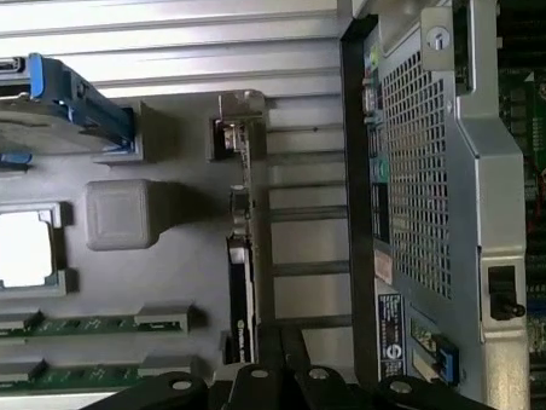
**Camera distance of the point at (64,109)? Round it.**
20 centimetres.

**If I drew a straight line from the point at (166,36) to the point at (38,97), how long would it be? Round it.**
18 centimetres.

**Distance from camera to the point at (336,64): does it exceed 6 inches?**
Yes.

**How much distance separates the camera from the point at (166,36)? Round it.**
33 centimetres.

